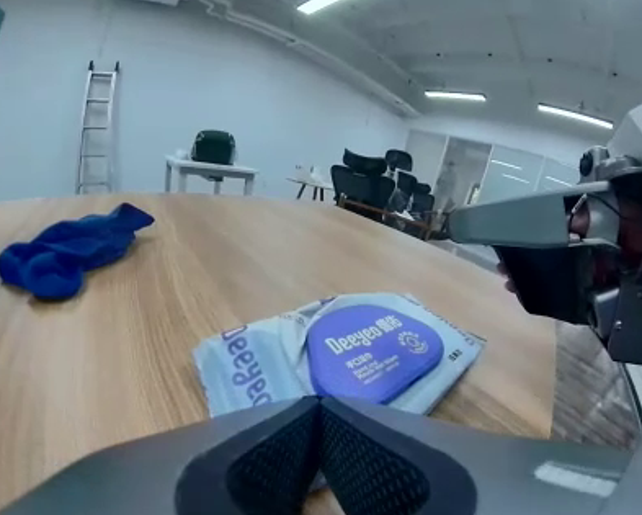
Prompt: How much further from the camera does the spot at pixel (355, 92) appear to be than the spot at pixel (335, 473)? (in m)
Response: Roughly 4.41 metres.

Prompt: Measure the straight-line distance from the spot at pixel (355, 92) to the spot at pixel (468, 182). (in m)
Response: Roughly 3.05 metres.

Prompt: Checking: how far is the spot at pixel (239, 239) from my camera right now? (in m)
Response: Roughly 0.36 metres.

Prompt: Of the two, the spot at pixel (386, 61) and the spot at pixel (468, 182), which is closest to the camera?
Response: The spot at pixel (386, 61).

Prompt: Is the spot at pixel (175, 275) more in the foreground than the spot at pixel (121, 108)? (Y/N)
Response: Y.

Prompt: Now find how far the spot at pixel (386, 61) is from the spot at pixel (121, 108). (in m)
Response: Roughly 4.64 metres.

